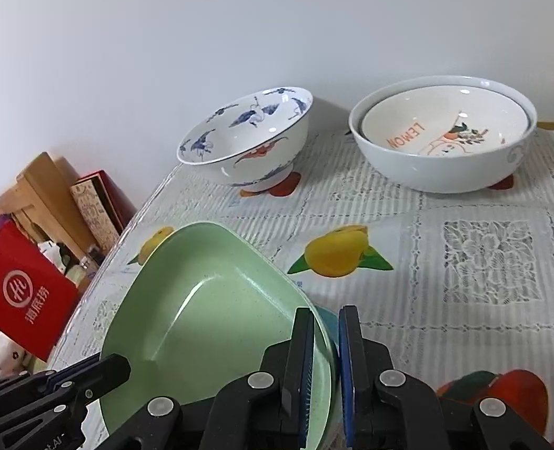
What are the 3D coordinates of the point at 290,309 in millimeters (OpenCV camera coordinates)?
(5, 37, 138)

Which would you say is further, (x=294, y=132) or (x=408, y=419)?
(x=294, y=132)

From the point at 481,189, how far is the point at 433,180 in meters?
0.069

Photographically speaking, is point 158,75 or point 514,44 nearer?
point 514,44

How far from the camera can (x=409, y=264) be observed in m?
0.242

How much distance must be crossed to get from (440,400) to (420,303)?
16.6cm

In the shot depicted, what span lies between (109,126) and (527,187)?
0.734 meters

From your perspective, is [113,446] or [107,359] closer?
[113,446]

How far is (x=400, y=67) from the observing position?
359mm

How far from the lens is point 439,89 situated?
0.336m

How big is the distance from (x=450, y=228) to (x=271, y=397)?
22.8 cm

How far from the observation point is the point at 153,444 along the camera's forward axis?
55 mm

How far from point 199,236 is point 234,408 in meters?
0.114

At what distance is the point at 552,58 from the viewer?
0.836 ft

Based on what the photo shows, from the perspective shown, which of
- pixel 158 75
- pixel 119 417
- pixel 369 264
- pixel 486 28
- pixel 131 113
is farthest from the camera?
pixel 131 113

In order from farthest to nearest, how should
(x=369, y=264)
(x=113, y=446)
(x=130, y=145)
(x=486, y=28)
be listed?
(x=130, y=145), (x=486, y=28), (x=369, y=264), (x=113, y=446)

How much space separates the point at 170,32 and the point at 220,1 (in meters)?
0.105

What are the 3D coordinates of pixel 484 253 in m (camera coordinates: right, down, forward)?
(0.164, 0.022, 0.219)

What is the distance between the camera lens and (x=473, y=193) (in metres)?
0.267

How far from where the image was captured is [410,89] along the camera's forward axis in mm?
352

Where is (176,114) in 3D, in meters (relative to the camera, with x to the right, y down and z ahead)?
(-0.183, -0.195, 0.537)

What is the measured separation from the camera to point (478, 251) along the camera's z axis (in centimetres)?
22.2

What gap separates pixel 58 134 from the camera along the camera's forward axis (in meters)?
0.694
